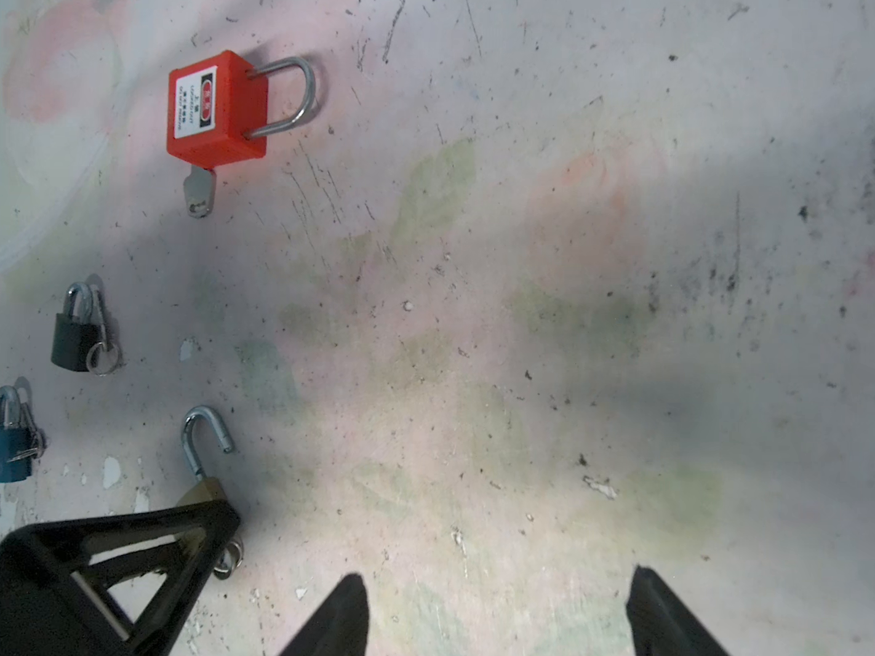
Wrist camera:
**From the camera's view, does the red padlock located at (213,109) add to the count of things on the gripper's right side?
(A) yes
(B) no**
B

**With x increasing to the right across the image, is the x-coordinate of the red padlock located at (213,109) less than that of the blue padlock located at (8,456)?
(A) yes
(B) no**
B

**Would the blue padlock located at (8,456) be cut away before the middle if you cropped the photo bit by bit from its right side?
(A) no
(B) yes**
A

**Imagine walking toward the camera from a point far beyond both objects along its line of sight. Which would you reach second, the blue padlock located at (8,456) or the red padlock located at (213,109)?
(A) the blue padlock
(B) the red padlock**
B

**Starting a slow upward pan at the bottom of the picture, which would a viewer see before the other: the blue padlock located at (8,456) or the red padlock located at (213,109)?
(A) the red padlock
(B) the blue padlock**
B

